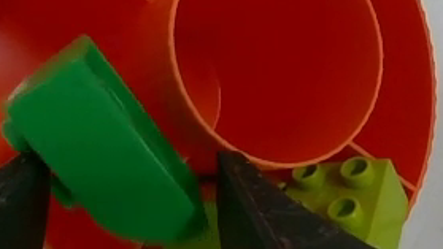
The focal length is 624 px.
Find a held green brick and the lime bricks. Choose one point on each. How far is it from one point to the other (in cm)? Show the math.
Held green brick: at (104, 138), depth ≈ 13.0 cm
Lime bricks: at (354, 192), depth ≈ 17.8 cm
Gap across the image ≈ 7.1 cm
Depth gap = 17.8 - 13.0 = 4.8 cm
Straight-line distance = √(gap across the image² + depth gap²) = √(7.1² + 4.8²) = 8.6 cm
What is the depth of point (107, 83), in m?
0.129
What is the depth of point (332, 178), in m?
0.184
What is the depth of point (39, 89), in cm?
12.6
